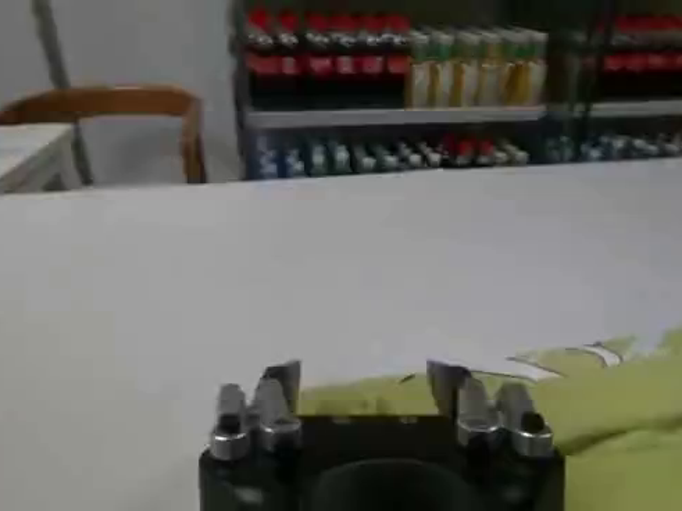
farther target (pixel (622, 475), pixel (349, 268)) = Pixel (349, 268)
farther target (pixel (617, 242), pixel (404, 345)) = Pixel (617, 242)
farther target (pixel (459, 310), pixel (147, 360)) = Pixel (459, 310)
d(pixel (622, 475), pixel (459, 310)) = 153 millimeters
